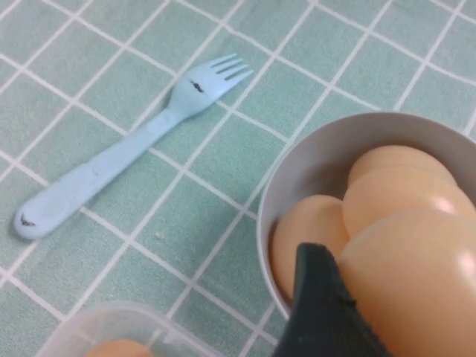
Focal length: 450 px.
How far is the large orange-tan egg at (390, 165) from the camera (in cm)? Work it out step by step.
Physical size ≈ 4.1 cm
Endpoints: (353, 166), (442, 164)
Apparent size = √((442 − 353)² + (166 − 164)²) = 89 px
Depth = focal length × physical size / apparent size = 450 × 4.1 / 89 = 20.7 cm
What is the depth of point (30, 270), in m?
0.24
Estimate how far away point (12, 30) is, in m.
0.30
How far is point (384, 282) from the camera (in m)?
0.10
